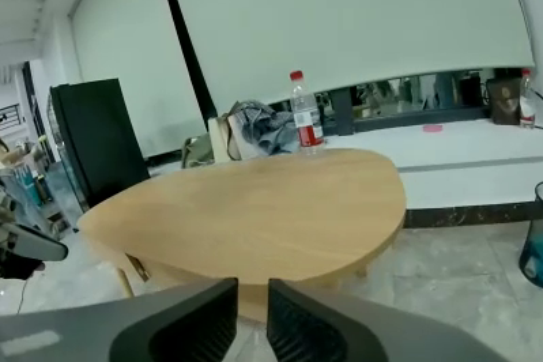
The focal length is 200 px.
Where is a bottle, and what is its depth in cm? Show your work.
Position in the image: (306, 113)
Edge pixels: (297, 70), (313, 150)
Size in pixels = √((313 − 297)² + (150 − 70)²) = 82 px
Physical size ≈ 20.1 cm
Distance = focal length × physical size ÷ size in pixels = 200 × 20.1 ÷ 82 = 49.0 cm
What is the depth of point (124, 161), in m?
1.05
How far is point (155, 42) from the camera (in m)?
1.23
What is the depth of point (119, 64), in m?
1.50
